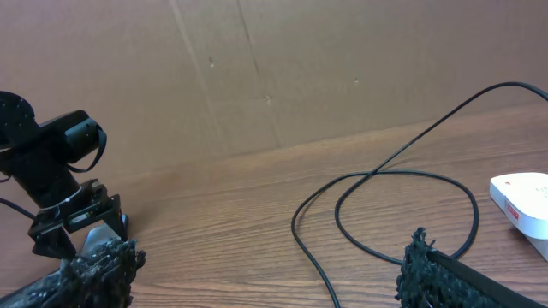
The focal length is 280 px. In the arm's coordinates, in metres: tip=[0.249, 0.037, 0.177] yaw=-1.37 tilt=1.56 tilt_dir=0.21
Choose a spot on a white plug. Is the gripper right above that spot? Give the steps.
White plug: at (518, 189)
Where the gripper would land: below the image
Gap right in the image ≈ 0.228 m
Gap up in the image ≈ 0.181 m
Image right, in the arm's axes = (cos(yaw), sin(yaw)) = (cos(-1.37), sin(-1.37)) = (0.199, -0.980)
Image up, in the arm's axes = (-sin(yaw), cos(yaw)) = (0.980, 0.199)
Move = gap right × image right + gap up × image up = 0.228 × (0.199, -0.980) + 0.181 × (0.980, 0.199) = (0.223, -0.187) m
Goal = tip + move = (0.249, 0.037) + (0.223, -0.187) = (0.472, -0.150) m
Distance to move = √(0.223² + (-0.187)²) = 0.291 m
Lined up (within 0.02 m)? 0.291 ≥ 0.02, so no
